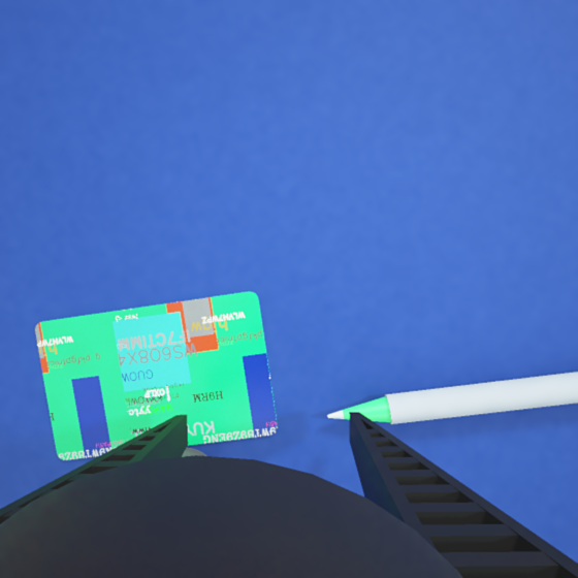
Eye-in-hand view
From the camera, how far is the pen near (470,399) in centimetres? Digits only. 12.6
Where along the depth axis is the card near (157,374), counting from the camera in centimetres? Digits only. 14.0
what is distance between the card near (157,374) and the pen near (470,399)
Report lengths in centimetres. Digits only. 11.1
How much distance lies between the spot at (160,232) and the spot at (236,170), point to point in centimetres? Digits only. 3.6
